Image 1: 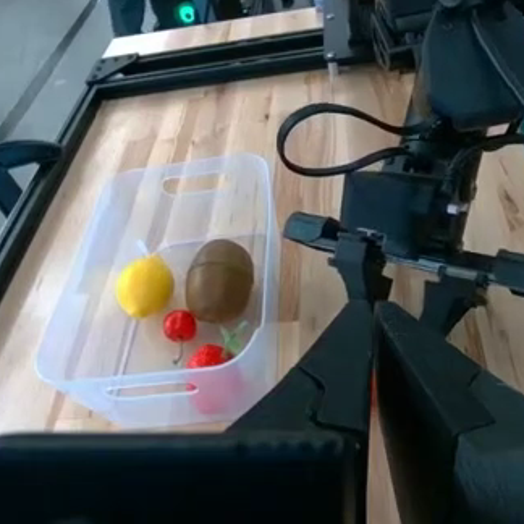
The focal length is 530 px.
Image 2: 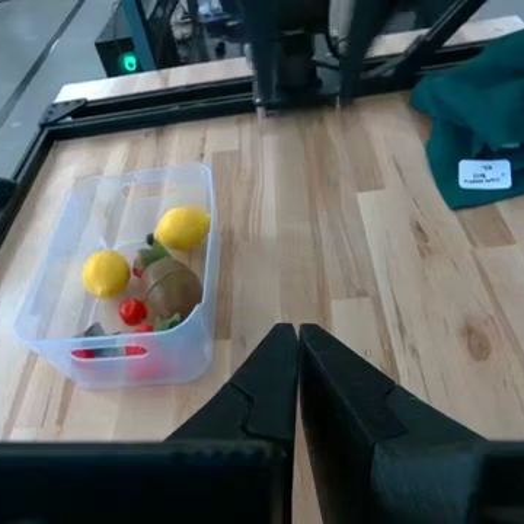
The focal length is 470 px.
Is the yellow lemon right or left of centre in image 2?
Left
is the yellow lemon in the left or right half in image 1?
Left
